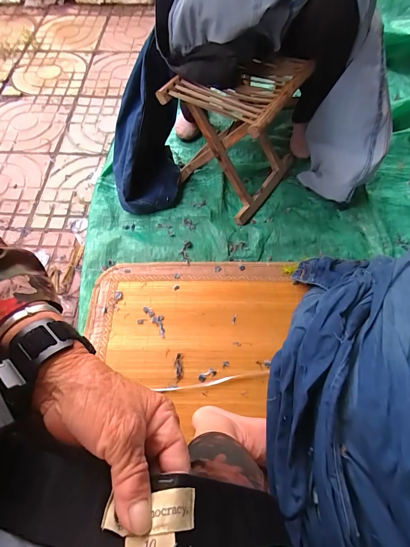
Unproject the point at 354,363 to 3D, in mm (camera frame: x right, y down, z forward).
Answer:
(272, 163, 538)

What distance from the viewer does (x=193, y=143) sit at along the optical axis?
1.022m

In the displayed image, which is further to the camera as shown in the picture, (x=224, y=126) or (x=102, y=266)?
(x=224, y=126)

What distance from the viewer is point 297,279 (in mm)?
730

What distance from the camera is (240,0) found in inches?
22.69

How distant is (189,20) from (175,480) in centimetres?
76.4

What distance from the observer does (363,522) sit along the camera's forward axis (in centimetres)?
46.0

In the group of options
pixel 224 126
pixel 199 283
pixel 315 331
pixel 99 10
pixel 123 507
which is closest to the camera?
pixel 123 507

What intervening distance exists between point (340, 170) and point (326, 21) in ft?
1.170

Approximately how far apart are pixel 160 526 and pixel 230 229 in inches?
27.74

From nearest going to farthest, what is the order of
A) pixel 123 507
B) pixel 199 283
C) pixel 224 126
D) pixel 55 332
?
pixel 123 507 < pixel 55 332 < pixel 199 283 < pixel 224 126

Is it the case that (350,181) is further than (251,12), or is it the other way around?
(350,181)

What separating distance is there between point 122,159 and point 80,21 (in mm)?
1293

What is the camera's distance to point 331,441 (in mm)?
480

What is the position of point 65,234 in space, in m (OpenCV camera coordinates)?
(-0.401, -0.113, 0.852)

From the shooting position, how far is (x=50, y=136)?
1068mm

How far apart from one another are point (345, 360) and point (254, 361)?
0.673ft

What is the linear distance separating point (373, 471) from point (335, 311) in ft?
0.850

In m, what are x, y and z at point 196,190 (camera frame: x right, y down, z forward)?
(-0.027, -0.253, 0.904)

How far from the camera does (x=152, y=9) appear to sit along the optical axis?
55.63 inches

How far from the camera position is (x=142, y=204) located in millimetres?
823

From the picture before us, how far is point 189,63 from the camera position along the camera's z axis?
66.9cm

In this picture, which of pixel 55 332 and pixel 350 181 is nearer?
pixel 55 332
